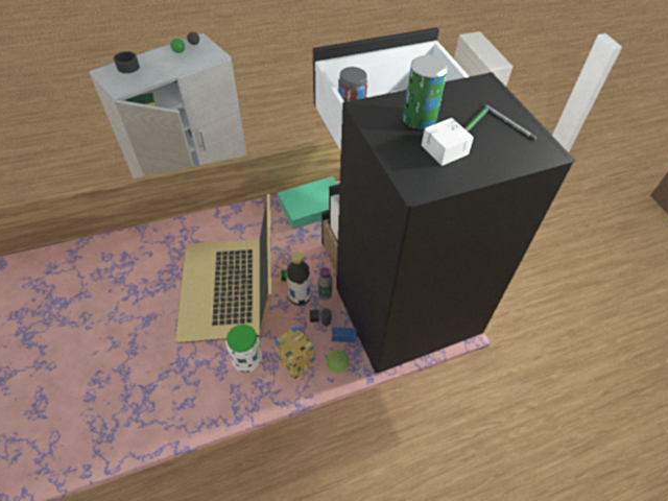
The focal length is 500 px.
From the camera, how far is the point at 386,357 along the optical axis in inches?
51.46

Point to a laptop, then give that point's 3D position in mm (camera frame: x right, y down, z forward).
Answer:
[224,286], at (-323, 107, 1527)

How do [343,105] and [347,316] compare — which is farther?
[347,316]

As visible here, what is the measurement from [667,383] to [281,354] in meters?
1.782

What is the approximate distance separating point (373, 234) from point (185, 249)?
0.779 m

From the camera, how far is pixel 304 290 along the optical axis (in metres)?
1.446

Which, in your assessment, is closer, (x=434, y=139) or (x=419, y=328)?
(x=434, y=139)

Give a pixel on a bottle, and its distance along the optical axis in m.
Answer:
(299, 280), 1.397 m

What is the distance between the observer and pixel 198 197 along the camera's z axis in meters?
1.672

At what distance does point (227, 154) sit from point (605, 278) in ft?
6.648

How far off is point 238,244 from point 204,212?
7.70 inches

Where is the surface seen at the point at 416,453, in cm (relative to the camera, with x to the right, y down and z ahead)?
(31.8, 77.7, 191.3)

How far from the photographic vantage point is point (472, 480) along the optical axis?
1853 millimetres

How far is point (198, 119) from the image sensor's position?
2.412 m

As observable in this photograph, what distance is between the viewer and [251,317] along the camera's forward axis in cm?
146.3

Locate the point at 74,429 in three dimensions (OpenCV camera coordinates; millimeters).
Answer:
(-633, 438, 1284)

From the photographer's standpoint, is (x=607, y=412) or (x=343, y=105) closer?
(x=343, y=105)

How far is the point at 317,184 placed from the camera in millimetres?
1744

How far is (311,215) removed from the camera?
166.3cm

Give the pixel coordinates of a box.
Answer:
(447, 141)
